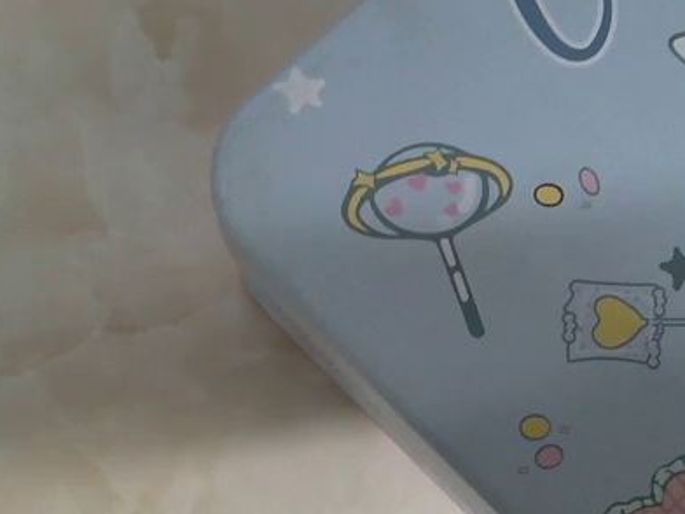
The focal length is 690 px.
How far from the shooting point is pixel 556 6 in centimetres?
9.7

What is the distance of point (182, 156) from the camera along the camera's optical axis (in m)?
0.162

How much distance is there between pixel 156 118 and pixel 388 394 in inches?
3.98

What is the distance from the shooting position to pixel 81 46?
0.163 metres

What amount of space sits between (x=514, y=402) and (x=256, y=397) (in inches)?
3.11

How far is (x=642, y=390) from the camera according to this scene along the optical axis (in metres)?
0.090

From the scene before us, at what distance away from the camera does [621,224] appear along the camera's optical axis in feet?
0.304

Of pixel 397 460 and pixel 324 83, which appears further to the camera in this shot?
pixel 397 460

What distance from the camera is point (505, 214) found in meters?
0.091

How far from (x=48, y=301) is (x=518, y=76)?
4.36 inches

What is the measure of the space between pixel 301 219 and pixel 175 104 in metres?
0.086

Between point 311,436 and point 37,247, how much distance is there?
0.073 metres

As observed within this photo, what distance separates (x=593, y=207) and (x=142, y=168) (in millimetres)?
105

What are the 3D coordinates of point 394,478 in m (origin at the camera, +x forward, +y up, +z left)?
(0.155, -0.051, -0.012)

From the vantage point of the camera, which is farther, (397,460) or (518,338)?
(397,460)

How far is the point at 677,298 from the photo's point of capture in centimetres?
9.2

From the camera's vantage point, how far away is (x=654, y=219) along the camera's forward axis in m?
0.093

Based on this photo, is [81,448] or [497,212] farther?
[81,448]

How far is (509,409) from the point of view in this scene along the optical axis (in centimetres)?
8.8

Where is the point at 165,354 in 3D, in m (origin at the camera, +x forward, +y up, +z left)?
(0.154, -0.022, 0.039)

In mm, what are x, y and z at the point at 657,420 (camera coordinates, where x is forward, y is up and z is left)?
(89, -22, -43)
